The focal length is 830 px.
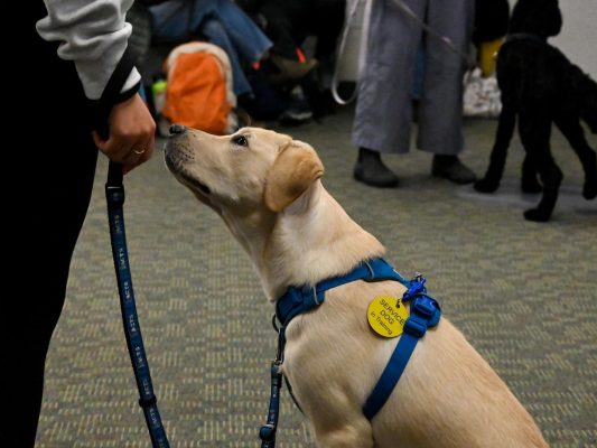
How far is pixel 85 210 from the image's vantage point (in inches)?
48.6

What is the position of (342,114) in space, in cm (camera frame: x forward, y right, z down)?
(553, 29, -73)

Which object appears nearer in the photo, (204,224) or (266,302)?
(266,302)

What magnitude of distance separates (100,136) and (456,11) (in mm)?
2840

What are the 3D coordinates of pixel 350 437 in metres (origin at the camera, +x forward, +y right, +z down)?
(1.33, 0.08, 0.34)

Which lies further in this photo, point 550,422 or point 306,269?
point 550,422

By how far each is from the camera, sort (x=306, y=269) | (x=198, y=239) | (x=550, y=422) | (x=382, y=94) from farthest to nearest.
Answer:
1. (x=382, y=94)
2. (x=198, y=239)
3. (x=550, y=422)
4. (x=306, y=269)

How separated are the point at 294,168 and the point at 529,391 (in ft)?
3.26

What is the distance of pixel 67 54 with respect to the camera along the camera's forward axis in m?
1.02

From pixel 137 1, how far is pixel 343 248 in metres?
3.76

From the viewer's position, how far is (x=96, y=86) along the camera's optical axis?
106cm

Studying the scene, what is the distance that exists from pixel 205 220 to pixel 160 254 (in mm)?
457

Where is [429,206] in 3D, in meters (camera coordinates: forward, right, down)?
(3.58, 0.56, -0.07)

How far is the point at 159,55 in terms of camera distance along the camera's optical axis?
5021 millimetres

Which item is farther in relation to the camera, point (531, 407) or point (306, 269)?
point (531, 407)

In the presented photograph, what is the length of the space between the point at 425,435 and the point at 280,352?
0.29 m

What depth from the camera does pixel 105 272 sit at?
2738 mm

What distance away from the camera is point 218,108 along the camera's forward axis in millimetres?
4573

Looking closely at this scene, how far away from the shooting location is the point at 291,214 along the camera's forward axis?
1.42 meters

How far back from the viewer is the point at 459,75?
3775mm

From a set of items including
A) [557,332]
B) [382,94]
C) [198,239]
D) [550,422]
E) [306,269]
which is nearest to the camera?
[306,269]

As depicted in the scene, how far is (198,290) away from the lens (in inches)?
102
